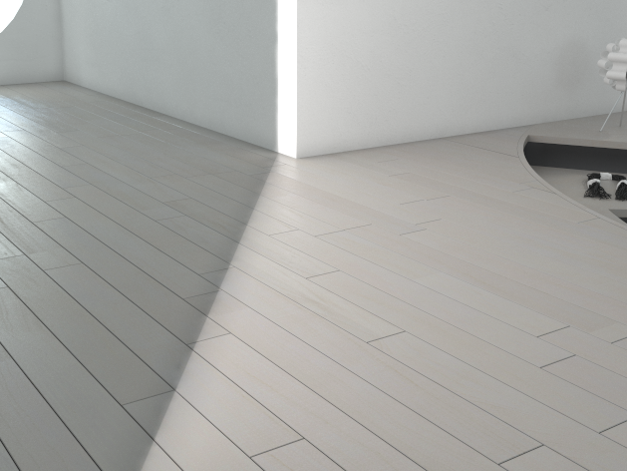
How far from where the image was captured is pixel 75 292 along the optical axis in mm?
2607

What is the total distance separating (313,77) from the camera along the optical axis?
4263 millimetres

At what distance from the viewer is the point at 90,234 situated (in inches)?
124

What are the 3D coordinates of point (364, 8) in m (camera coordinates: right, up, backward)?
(0.25, 1.13, -4.33)

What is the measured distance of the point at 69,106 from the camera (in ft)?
18.9

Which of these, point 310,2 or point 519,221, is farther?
point 310,2

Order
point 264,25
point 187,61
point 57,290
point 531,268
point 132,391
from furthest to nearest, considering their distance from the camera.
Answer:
point 187,61
point 264,25
point 531,268
point 57,290
point 132,391

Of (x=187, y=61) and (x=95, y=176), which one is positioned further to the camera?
(x=187, y=61)

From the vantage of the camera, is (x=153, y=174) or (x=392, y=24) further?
(x=392, y=24)

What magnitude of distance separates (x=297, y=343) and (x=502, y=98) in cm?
316

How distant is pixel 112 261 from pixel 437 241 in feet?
3.63

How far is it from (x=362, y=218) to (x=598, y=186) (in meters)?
1.64

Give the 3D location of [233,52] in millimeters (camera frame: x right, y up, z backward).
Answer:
(-426, 977, -4661)

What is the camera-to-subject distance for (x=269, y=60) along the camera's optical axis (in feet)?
14.4

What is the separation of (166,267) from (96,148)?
1.91 m

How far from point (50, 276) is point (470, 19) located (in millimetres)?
2925

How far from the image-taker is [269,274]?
276 cm

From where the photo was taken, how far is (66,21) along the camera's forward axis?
6.71m

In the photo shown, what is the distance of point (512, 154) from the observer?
4.45m

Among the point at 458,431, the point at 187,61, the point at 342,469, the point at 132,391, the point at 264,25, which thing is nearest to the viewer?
the point at 342,469

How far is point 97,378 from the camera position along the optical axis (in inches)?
82.4

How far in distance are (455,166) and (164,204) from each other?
4.74ft

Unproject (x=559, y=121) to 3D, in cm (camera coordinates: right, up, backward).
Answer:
(149, 69, -535)
